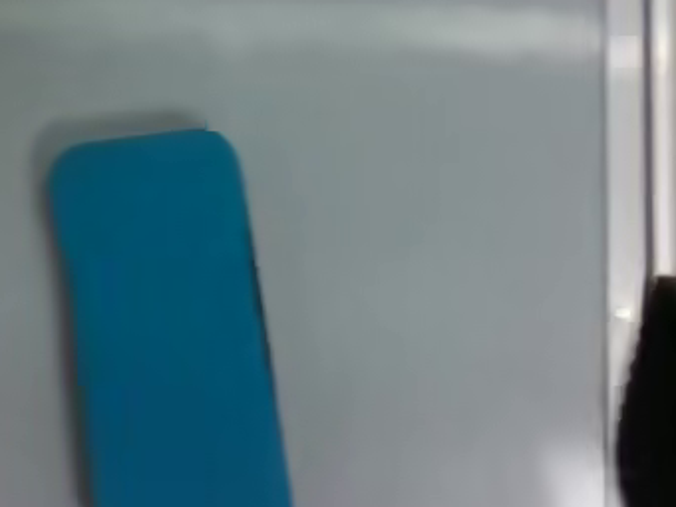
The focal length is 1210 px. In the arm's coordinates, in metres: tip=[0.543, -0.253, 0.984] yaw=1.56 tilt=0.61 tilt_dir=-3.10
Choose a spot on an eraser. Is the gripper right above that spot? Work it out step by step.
Eraser: pixel (166, 348)
Spot straight below the gripper: (220, 375)
Gap right in the image ≈ -0.014 m
Gap up in the image ≈ 0.007 m
Image right, in the arm's axes = (cos(yaw), sin(yaw)) = (cos(1.56), sin(1.56)) = (0.011, 1.000)
Image up, in the arm's axes = (-sin(yaw), cos(yaw)) = (-1.000, 0.011)
Move = gap right × image right + gap up × image up = -0.014 × (0.011, 1.000) + 0.007 × (-1.000, 0.011) = (-0.007, -0.014) m
Goal = tip + move = (0.543, -0.253) + (-0.007, -0.014) = (0.536, -0.267) m
Length of the move = √((-0.007)² + (-0.014)²) = 0.016 m
Lined up (within 0.02 m)? 0.016 < 0.02, so yes
